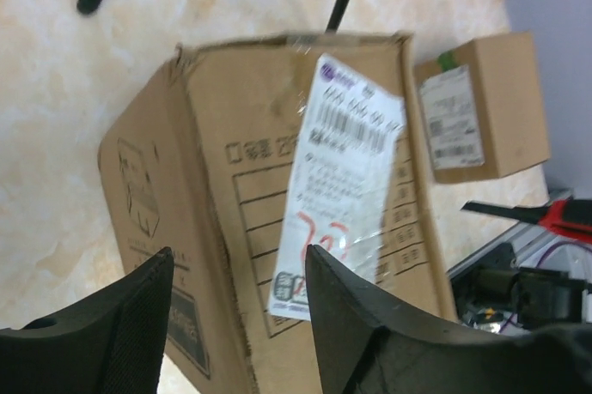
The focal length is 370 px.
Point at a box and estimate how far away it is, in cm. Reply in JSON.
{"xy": [479, 81], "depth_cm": 45.8}
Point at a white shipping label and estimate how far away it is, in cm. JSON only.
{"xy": [352, 124], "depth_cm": 19.9}
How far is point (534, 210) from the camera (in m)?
0.20
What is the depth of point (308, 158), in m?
0.18
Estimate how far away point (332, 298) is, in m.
0.10
